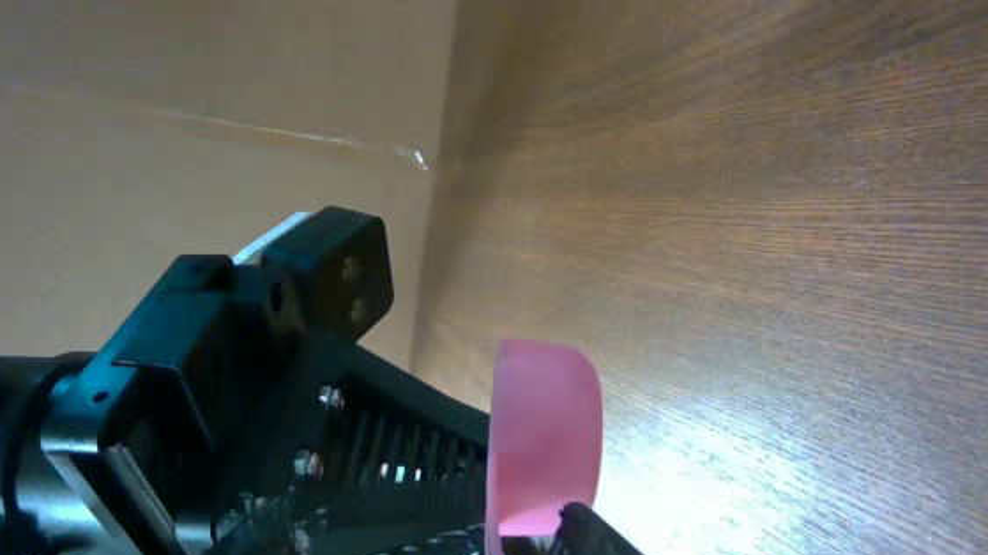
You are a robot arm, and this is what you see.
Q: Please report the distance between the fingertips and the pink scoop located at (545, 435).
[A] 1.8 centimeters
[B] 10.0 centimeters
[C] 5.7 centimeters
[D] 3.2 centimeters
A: [D]
